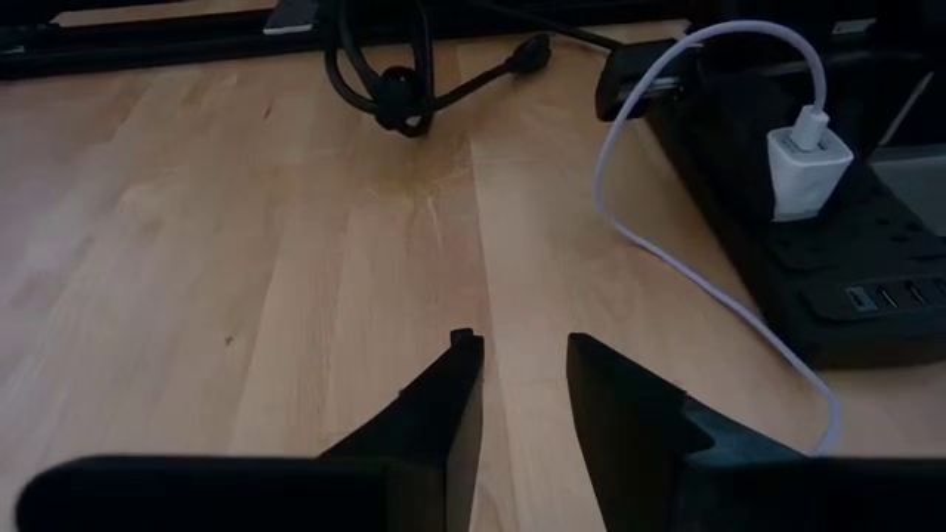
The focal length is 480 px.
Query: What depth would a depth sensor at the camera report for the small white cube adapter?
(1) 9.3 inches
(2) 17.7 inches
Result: (1)
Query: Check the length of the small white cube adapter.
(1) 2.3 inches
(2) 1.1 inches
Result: (1)
